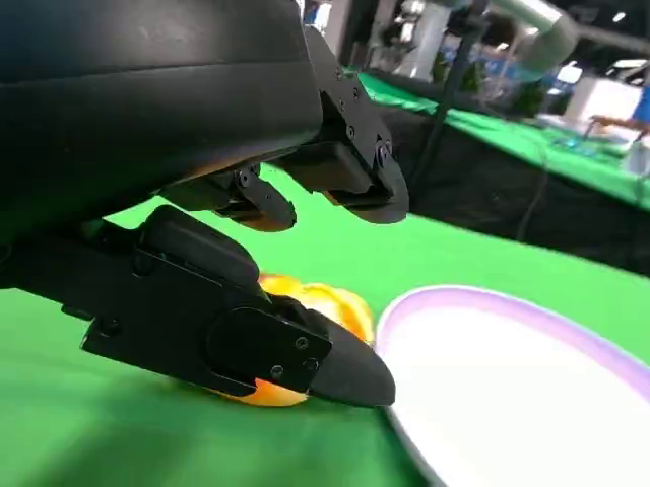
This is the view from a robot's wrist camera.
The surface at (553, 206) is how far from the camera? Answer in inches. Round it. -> Its depth is about 31 inches.
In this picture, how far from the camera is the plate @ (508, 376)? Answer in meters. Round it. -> The camera is 0.24 meters from the plate @ (508, 376).
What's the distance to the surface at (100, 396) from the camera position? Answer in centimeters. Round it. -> 17 centimeters or so.
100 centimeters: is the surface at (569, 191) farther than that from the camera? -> no
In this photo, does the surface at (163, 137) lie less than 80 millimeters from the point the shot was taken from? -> yes
